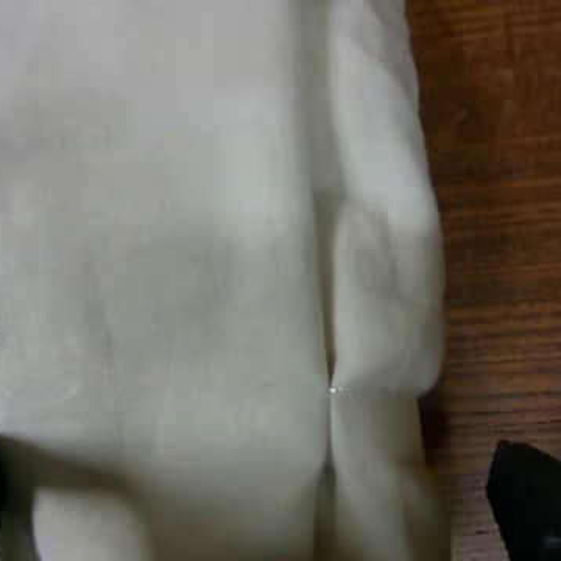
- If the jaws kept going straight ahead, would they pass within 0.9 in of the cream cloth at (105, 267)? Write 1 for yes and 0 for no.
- 0
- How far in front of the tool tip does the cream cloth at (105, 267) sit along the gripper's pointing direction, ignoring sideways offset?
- 0.02 m.
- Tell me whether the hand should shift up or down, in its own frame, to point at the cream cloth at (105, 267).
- Up.
